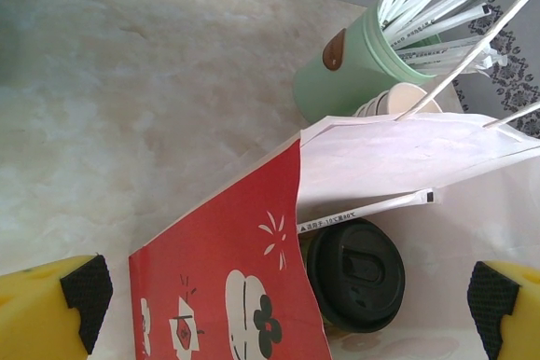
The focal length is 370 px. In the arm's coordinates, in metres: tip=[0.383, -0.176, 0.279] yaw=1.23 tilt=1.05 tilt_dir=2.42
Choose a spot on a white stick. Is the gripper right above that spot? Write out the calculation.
White stick: pixel (484, 42)
Spot straight below the gripper: (107, 311)
Gap right in the picture ≈ 0.053 m
Gap up in the picture ≈ 0.076 m
Picture right, in the arm's axes = (cos(yaw), sin(yaw)) = (cos(1.23), sin(1.23)) = (0.334, 0.942)
Picture up, in the arm's axes = (-sin(yaw), cos(yaw)) = (-0.942, 0.334)
Move = gap right · picture right + gap up · picture up = 0.053 · (0.334, 0.942) + 0.076 · (-0.942, 0.334) = (-0.054, 0.075) m
Goal = tip + move = (0.383, -0.176) + (-0.054, 0.075) = (0.329, -0.101) m
Length of the move = √((-0.054)² + 0.075²) = 0.092 m
Lined up (within 0.02 m)? 0.092 ≥ 0.02, so no
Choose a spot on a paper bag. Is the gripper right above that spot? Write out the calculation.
Paper bag: pixel (221, 289)
Spot straight below the gripper: (107, 311)
Gap right in the picture ≈ 0.017 m
Gap up in the picture ≈ 0.005 m
Picture right, in the arm's axes = (cos(yaw), sin(yaw)) = (cos(1.23), sin(1.23)) = (0.334, 0.942)
Picture up, in the arm's axes = (-sin(yaw), cos(yaw)) = (-0.942, 0.334)
Move = gap right · picture right + gap up · picture up = 0.017 · (0.334, 0.942) + 0.005 · (-0.942, 0.334) = (0.001, 0.018) m
Goal = tip + move = (0.383, -0.176) + (0.001, 0.018) = (0.384, -0.158) m
Length of the move = √(0.001² + 0.018²) = 0.018 m
Lined up (within 0.02 m)? 0.018 < 0.02, so yes
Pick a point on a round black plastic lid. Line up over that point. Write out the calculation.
Round black plastic lid: pixel (355, 270)
Spot straight below the gripper: (107, 311)
Gap right in the picture ≈ 0.147 m
Gap up in the picture ≈ 0.030 m
Picture right, in the arm's axes = (cos(yaw), sin(yaw)) = (cos(1.23), sin(1.23)) = (0.334, 0.942)
Picture up, in the arm's axes = (-sin(yaw), cos(yaw)) = (-0.942, 0.334)
Move = gap right · picture right + gap up · picture up = 0.147 · (0.334, 0.942) + 0.030 · (-0.942, 0.334) = (0.021, 0.148) m
Goal = tip + move = (0.383, -0.176) + (0.021, 0.148) = (0.404, -0.028) m
Length of the move = √(0.021² + 0.148²) = 0.149 m
Lined up already (within 0.02 m)? 0.149 ≥ 0.02, so no
